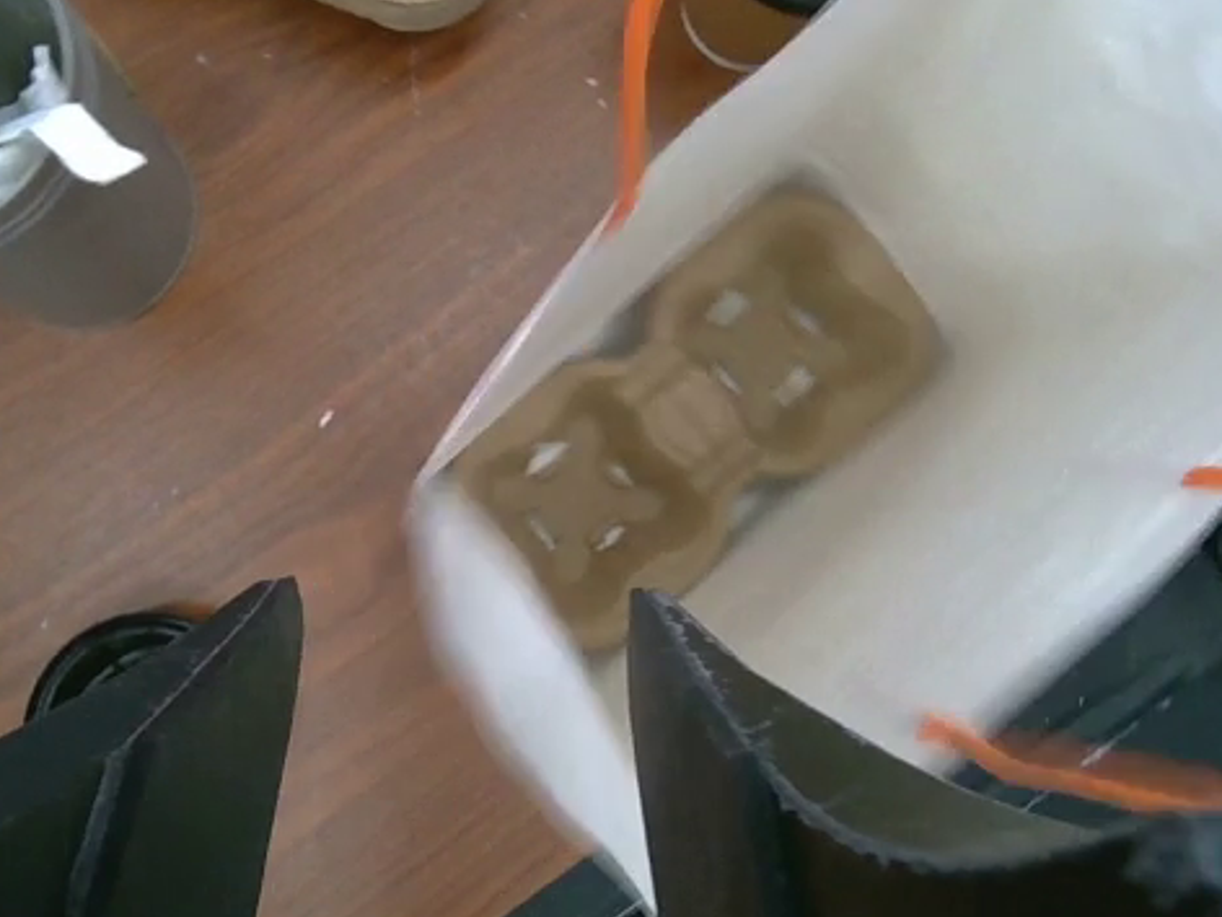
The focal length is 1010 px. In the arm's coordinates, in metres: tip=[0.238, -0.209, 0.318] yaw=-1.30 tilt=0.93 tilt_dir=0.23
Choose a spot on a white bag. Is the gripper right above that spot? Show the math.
White bag: at (1065, 110)
Where the gripper would land: (451, 549)
Gap right in the picture ≈ 0.167 m
Gap up in the picture ≈ 0.126 m
Picture right, in the arm's axes = (cos(yaw), sin(yaw)) = (cos(-1.30), sin(-1.30)) = (0.267, -0.964)
Picture up, in the arm's axes = (-sin(yaw), cos(yaw)) = (0.964, 0.267)
Move = gap right * picture right + gap up * picture up = 0.167 * (0.267, -0.964) + 0.126 * (0.964, 0.267) = (0.166, -0.127) m
Goal = tip + move = (0.238, -0.209) + (0.166, -0.127) = (0.404, -0.336) m
Distance to move = sqrt(0.166^2 + (-0.127)^2) = 0.209 m
Lined up (within 0.02 m)? 0.209 >= 0.02, so no
